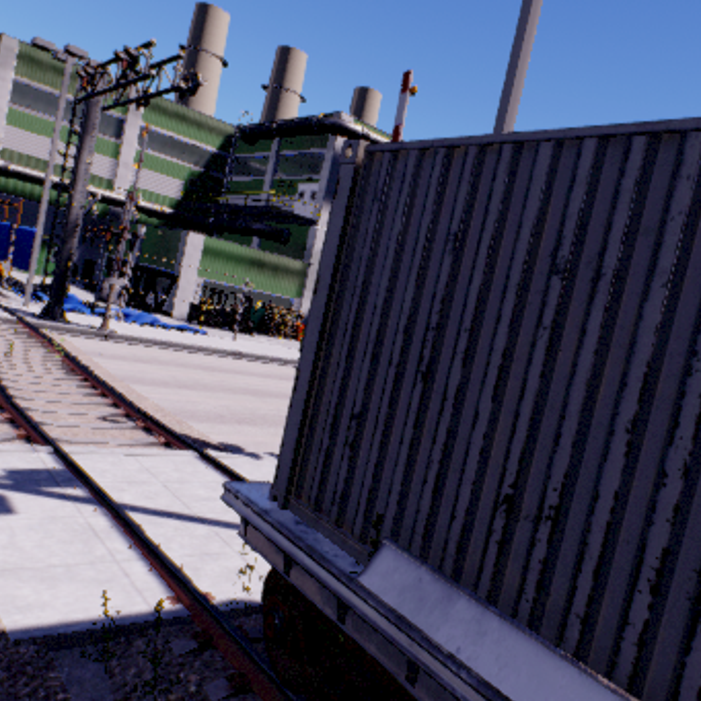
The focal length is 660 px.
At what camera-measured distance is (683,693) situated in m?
2.28

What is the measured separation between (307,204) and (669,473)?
45538 millimetres

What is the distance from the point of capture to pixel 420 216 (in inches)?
162

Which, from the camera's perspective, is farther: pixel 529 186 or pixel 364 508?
pixel 364 508

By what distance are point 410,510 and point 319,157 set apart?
44953 mm

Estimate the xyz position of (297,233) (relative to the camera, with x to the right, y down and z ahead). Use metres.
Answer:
(-3.30, -8.00, 47.39)

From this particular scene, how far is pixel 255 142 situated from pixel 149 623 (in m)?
52.4

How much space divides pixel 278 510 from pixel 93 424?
353 inches

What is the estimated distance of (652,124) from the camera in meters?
2.76

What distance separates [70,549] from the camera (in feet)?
23.4

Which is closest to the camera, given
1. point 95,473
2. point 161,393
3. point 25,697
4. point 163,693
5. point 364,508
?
point 364,508

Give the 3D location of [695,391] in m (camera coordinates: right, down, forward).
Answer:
(1.38, 0.16, 2.42)

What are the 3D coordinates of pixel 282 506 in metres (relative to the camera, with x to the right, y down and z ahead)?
(-0.45, 1.13, 4.83)

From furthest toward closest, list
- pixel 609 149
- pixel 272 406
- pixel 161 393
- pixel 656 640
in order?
pixel 272 406, pixel 161 393, pixel 609 149, pixel 656 640

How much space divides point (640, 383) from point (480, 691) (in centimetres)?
156

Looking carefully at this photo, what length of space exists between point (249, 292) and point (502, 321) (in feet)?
134

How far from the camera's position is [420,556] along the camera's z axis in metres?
3.63

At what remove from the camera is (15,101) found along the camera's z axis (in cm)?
4998

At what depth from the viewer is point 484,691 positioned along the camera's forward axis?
9.27 feet

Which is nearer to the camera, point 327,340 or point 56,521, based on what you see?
point 327,340

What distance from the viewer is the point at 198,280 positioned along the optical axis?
136 feet

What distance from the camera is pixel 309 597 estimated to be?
4.33 metres

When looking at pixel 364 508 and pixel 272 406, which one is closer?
pixel 364 508
